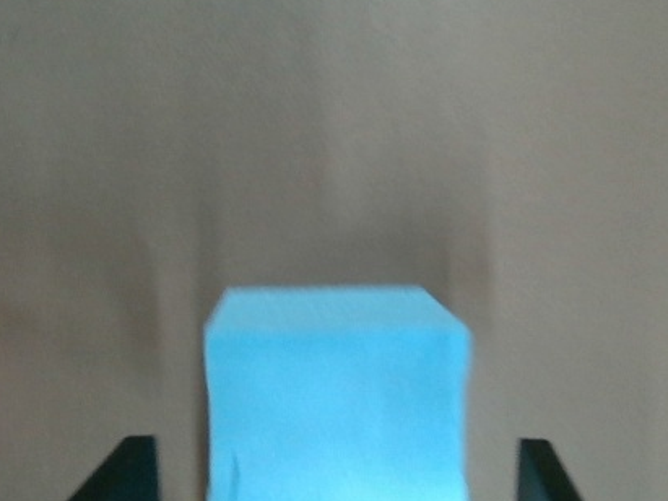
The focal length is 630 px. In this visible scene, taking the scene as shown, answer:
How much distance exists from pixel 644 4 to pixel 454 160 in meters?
0.080

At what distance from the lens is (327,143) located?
0.631ft

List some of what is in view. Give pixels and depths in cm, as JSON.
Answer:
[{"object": "blue block", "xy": [337, 440], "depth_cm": 13.4}]

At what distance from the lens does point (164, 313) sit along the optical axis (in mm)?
194

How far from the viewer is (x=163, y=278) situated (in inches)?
7.61

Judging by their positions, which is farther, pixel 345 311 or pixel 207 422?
pixel 207 422

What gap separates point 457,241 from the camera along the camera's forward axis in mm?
197

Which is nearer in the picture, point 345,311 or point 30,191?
point 345,311

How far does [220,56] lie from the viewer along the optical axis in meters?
0.188

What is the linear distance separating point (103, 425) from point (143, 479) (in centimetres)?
5.6

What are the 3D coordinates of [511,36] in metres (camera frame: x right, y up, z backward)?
(0.055, 0.067, -0.192)

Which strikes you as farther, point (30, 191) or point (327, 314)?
point (30, 191)

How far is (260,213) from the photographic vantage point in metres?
0.193

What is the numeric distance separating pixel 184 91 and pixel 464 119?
0.279ft

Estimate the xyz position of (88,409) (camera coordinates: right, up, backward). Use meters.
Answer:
(-0.074, -0.048, -0.196)

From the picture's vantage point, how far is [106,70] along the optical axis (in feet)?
0.614

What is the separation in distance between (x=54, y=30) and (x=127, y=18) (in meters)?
0.021

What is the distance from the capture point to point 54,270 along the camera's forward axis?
7.55 inches
